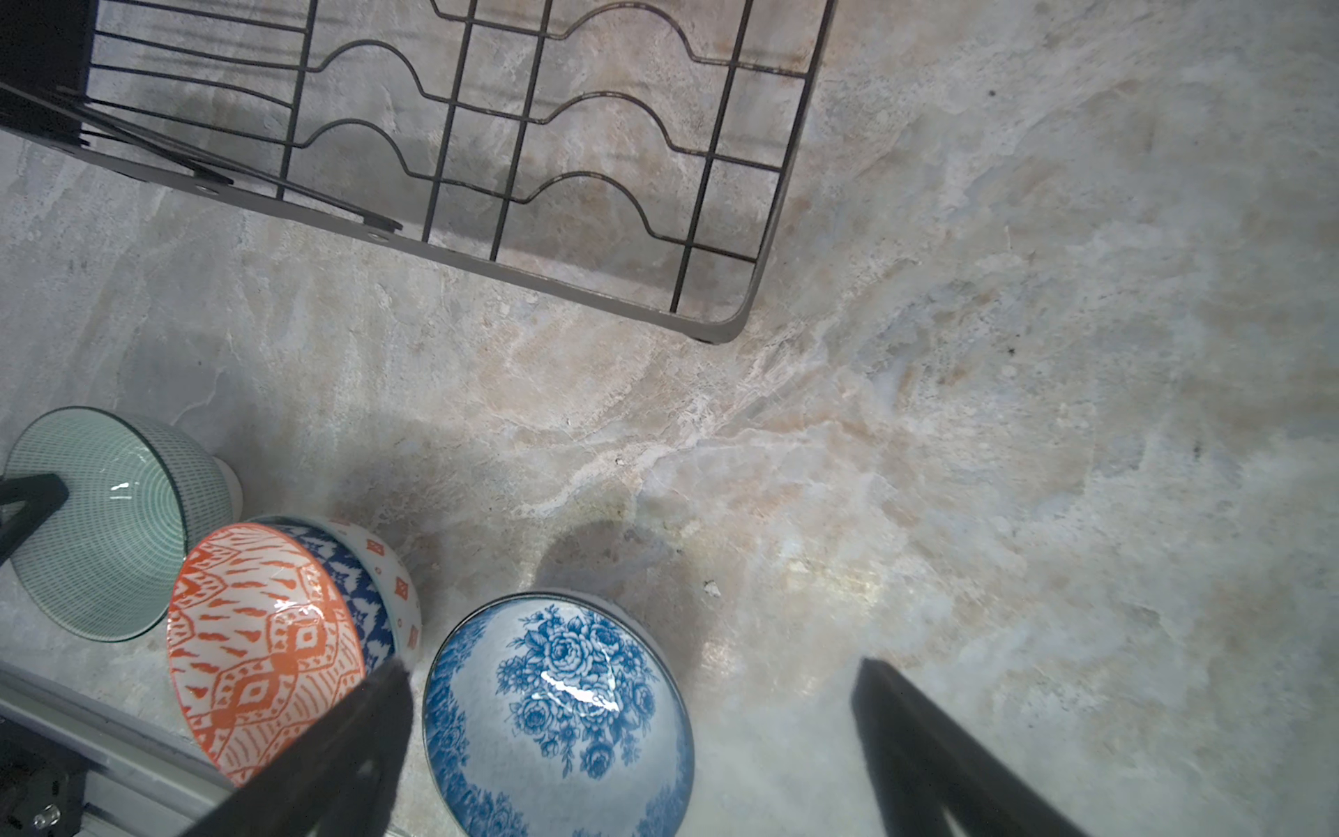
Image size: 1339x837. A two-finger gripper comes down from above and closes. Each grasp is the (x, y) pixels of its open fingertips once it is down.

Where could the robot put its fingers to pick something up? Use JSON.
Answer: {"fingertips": [[489, 232], [492, 175]]}

